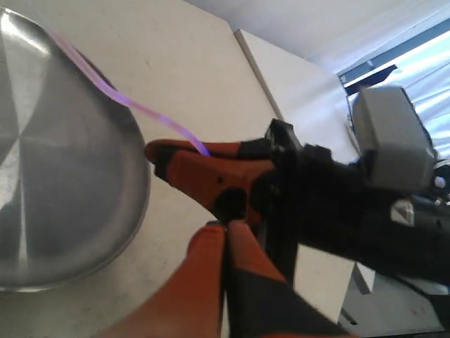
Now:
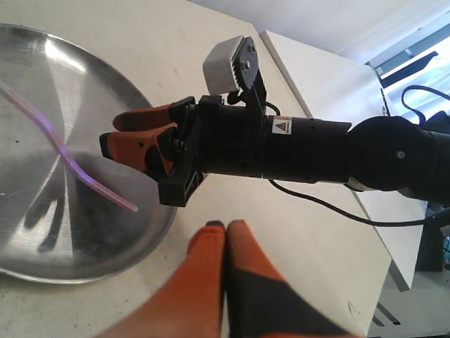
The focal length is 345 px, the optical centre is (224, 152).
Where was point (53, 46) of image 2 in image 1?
[11, 23]
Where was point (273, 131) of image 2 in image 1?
moved
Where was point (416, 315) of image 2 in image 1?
[372, 316]
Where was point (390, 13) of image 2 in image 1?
[358, 23]
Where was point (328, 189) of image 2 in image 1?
hidden
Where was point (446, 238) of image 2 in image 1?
hidden
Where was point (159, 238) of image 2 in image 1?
[127, 241]
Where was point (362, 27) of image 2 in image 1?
[331, 35]
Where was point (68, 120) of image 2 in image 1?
[25, 106]
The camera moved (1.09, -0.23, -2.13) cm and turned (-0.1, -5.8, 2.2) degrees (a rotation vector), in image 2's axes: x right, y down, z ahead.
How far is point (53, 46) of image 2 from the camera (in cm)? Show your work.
In image 1: (11, 23)
Lens distortion: small
Corrected for the turn = (11, 23) rotated by (0.1, 5.8, -2.2) degrees = (52, 37)
Shift in y = 37 - 46 = -9 px, too small to triangulate
Estimated depth ≈ 37.4 cm
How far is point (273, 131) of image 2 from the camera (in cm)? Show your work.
In image 1: it moved, so can't triangulate
Estimated depth ≈ 27.3 cm
